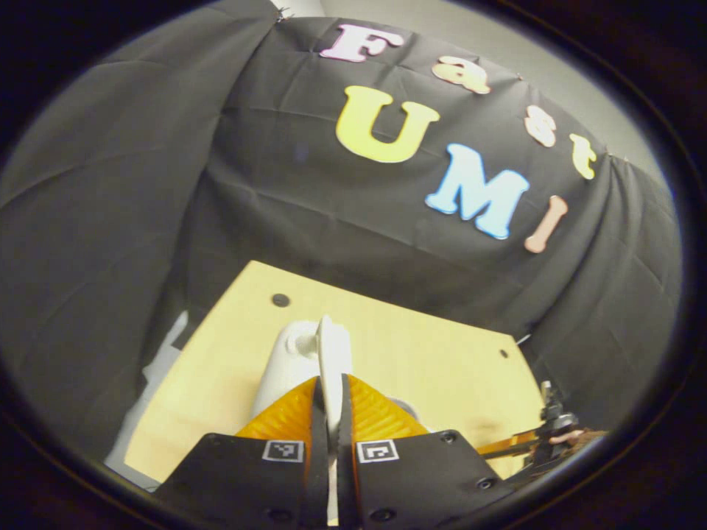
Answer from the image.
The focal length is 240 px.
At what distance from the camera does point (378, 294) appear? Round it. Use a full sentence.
Relative to the camera, point (378, 294) sits at a depth of 100 cm.

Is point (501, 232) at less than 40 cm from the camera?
No

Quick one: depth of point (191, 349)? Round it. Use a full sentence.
The z-distance from the camera to point (191, 349) is 40 cm.

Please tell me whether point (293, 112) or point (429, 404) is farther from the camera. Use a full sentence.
For point (293, 112) versus point (429, 404), the deeper object is point (293, 112).

